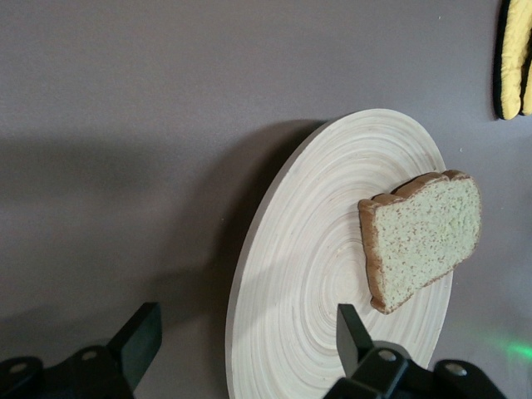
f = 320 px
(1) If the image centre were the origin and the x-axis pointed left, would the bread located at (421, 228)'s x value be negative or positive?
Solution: Negative.
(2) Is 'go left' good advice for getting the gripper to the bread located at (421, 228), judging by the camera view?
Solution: No.
